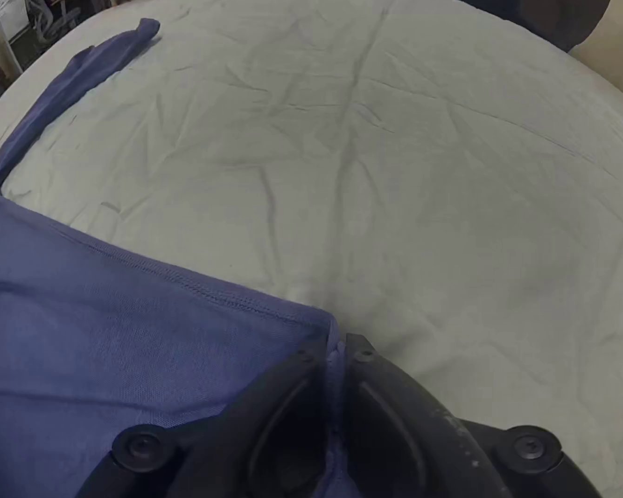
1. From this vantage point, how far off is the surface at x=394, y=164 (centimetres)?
13.5cm
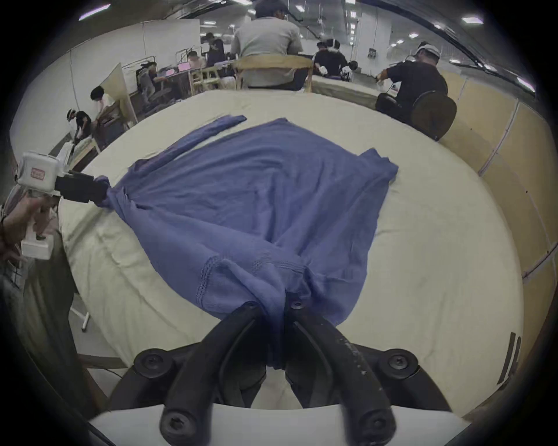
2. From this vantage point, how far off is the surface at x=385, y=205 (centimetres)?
22.9cm
